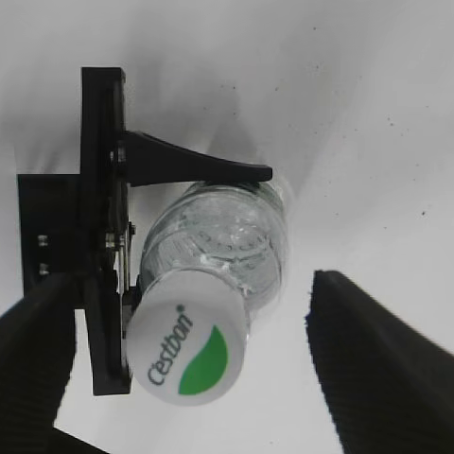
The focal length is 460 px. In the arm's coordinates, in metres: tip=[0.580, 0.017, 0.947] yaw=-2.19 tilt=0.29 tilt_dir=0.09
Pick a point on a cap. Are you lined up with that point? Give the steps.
Cap: pixel (188, 351)
Where the gripper would land: (193, 307)
Gap right in the picture ≈ 0.001 m
Gap up in the picture ≈ -0.009 m
Picture right, in the arm's axes = (cos(yaw), sin(yaw)) = (cos(-2.19), sin(-2.19)) = (-0.580, -0.814)
Picture up, in the arm's axes = (-sin(yaw), cos(yaw)) = (0.814, -0.580)
Move = gap right × picture right + gap up × picture up = 0.001 × (-0.580, -0.814) + (-0.009) × (0.814, -0.580) = (-0.008, 0.004) m
Target = tip + move = (0.580, 0.017) + (-0.008, 0.004) = (0.572, 0.021) m
Length of the move = √((-0.008)² + 0.004²) = 0.009 m
Lined up (within 0.02 m)? 0.009 < 0.02, so yes
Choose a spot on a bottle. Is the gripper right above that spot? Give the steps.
Bottle: pixel (219, 235)
Where the gripper would land: (193, 307)
Gap right in the picture ≈ 0.000 m
Gap up in the picture ≈ 0.005 m
Picture right, in the arm's axes = (cos(yaw), sin(yaw)) = (cos(-2.19), sin(-2.19)) = (-0.580, -0.814)
Picture up, in the arm's axes = (-sin(yaw), cos(yaw)) = (0.814, -0.580)
Move = gap right × picture right + gap up × picture up = 0.000 × (-0.580, -0.814) + 0.005 × (0.814, -0.580) = (0.004, -0.003) m
Target = tip + move = (0.580, 0.017) + (0.004, -0.003) = (0.584, 0.014) m
Length of the move = √(0.004² + (-0.003)²) = 0.005 m
Lined up (within 0.02 m)? 0.005 < 0.02, so yes
